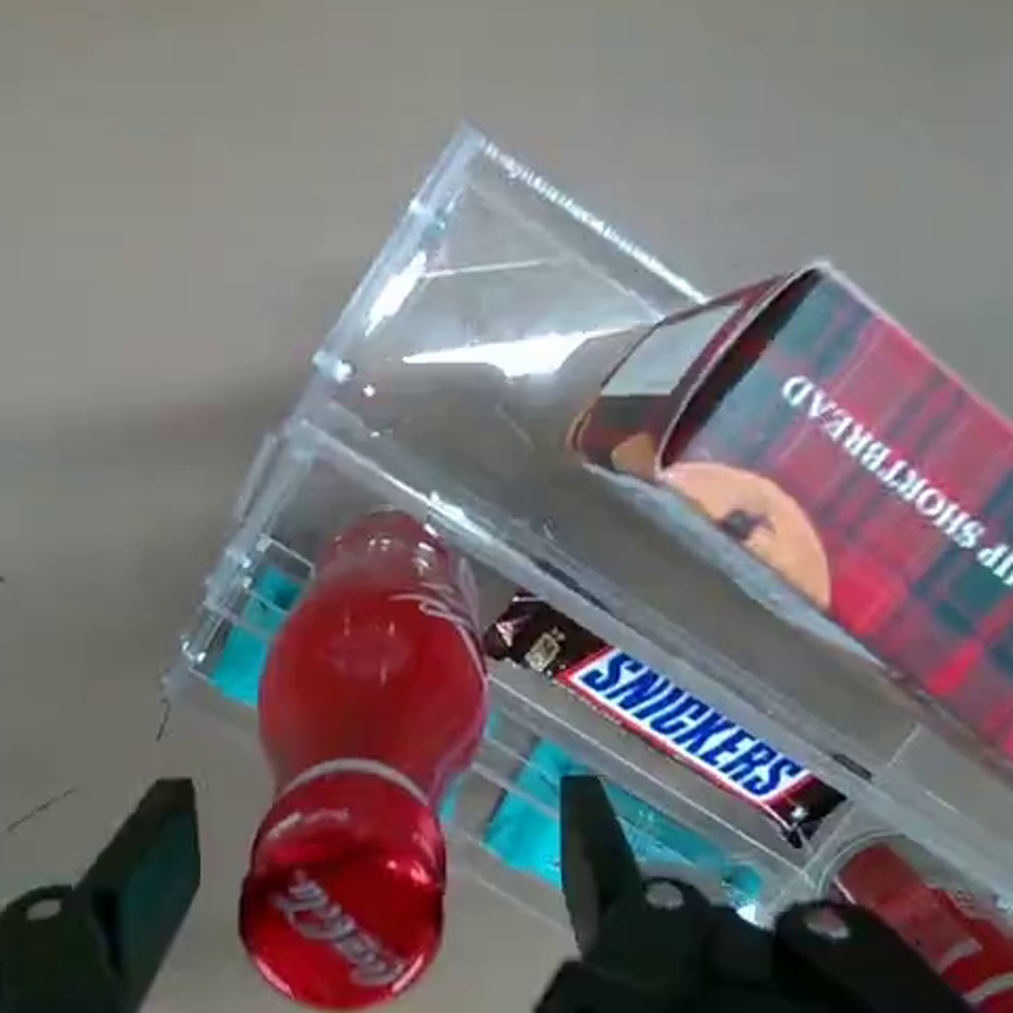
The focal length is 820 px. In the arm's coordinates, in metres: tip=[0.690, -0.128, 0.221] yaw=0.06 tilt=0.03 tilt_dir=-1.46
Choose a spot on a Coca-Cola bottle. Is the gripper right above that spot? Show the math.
Coca-Cola bottle: pixel (359, 750)
Spot straight below the gripper: (384, 796)
Error right in the picture ≈ -0.003 m
Error up in the picture ≈ 0.020 m
Picture right, in the arm's axes = (cos(yaw), sin(yaw)) = (cos(0.06), sin(0.06)) = (0.998, 0.060)
Picture up, in the arm's axes = (-sin(yaw), cos(yaw)) = (-0.060, 0.998)
Move = error right * picture right + error up * picture up = -0.003 * (0.998, 0.060) + 0.020 * (-0.060, 0.998) = (-0.004, 0.020) m
New position = tip + move = (0.690, -0.128) + (-0.004, 0.020) = (0.686, -0.108) m
Distance to move = sqrt((-0.004)^2 + 0.020^2) = 0.02040 m
Lined up (within 0.02 m)? 0.02040 >= 0.02, so no
